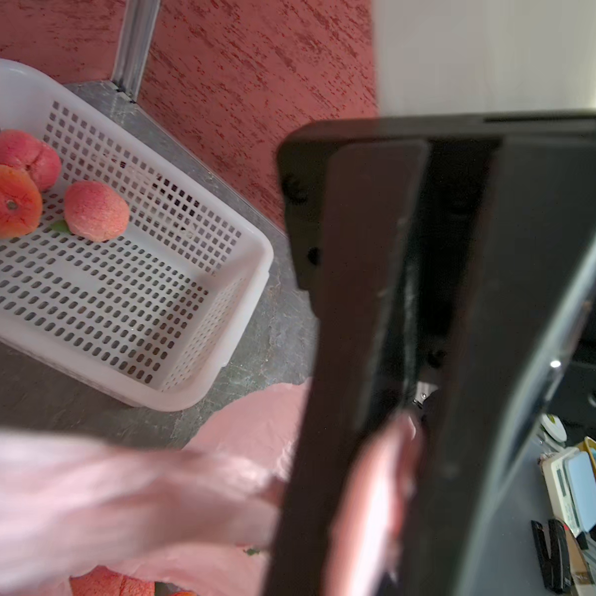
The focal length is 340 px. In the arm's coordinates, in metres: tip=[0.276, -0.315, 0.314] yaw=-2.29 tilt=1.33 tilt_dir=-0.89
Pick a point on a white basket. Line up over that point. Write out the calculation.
White basket: at (129, 311)
Going straight down, the gripper lands: below the image
Gap right in the image ≈ -0.095 m
Gap up in the image ≈ 0.239 m
Image right, in the arm's axes = (cos(yaw), sin(yaw)) = (cos(-2.29), sin(-2.29)) = (-0.659, -0.752)
Image up, in the arm's axes = (-sin(yaw), cos(yaw)) = (0.752, -0.659)
Move = gap right × image right + gap up × image up = -0.095 × (-0.659, -0.752) + 0.239 × (0.752, -0.659) = (0.242, -0.086) m
Target = tip + move = (0.276, -0.315) + (0.242, -0.086) = (0.518, -0.401) m
Distance to move = √(0.242² + (-0.086)²) = 0.257 m
Lined up before the move (within 0.02 m)? 0.257 ≥ 0.02, so no
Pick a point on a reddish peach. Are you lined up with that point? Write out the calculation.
Reddish peach: at (96, 207)
Going straight down, the gripper lands: below the image
Gap right in the image ≈ -0.169 m
Gap up in the image ≈ 0.302 m
Image right, in the arm's axes = (cos(yaw), sin(yaw)) = (cos(-2.29), sin(-2.29)) = (-0.659, -0.752)
Image up, in the arm's axes = (-sin(yaw), cos(yaw)) = (0.752, -0.659)
Move = gap right × image right + gap up × image up = -0.169 × (-0.659, -0.752) + 0.302 × (0.752, -0.659) = (0.338, -0.072) m
Target = tip + move = (0.276, -0.315) + (0.338, -0.072) = (0.614, -0.387) m
Distance to move = √(0.338² + (-0.072)²) = 0.346 m
Lined up (within 0.02 m)? 0.346 ≥ 0.02, so no
